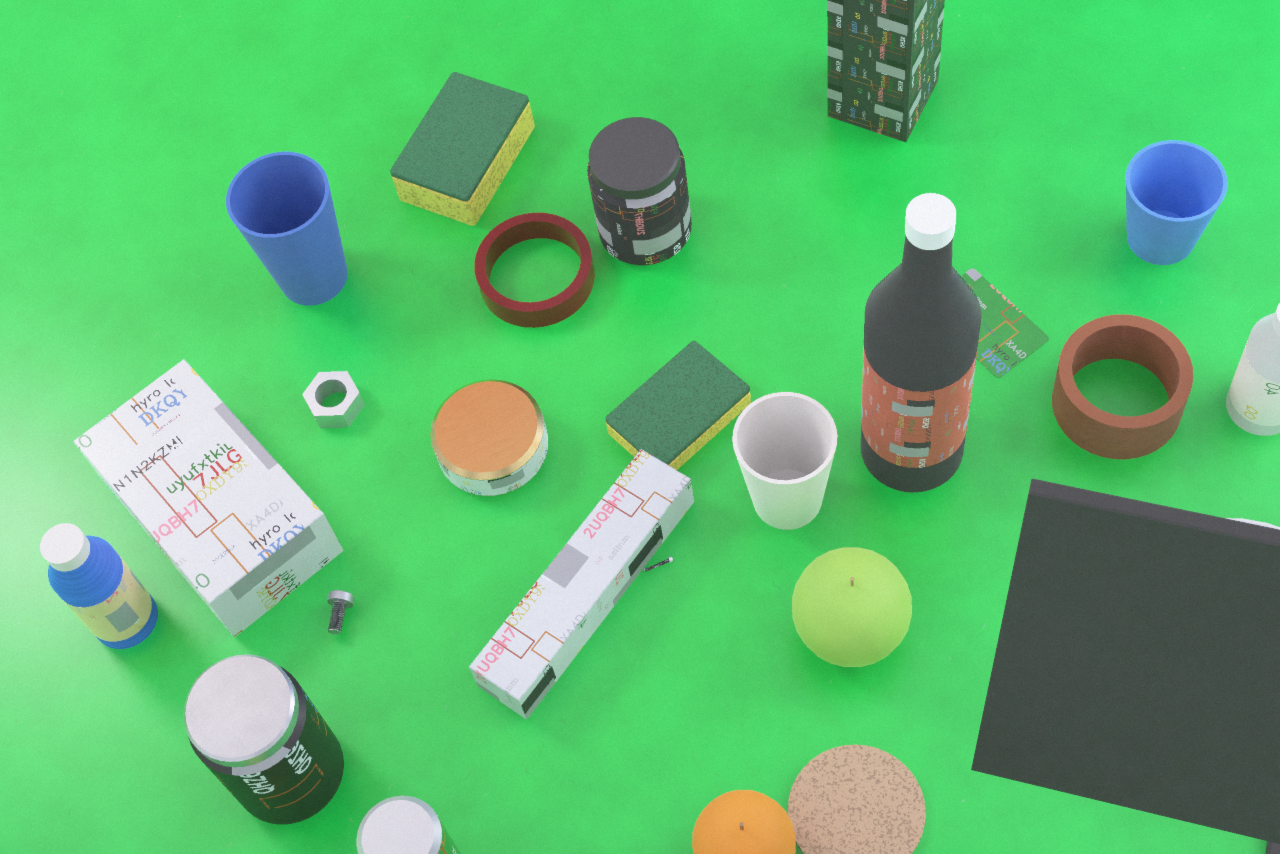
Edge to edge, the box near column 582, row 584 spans 0.05 m.
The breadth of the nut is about 0.04 m.
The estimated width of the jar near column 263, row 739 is 0.08 m.
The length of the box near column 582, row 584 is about 0.21 m.
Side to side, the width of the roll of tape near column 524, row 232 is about 0.09 m.
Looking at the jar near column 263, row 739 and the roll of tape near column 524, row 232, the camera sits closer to the jar.
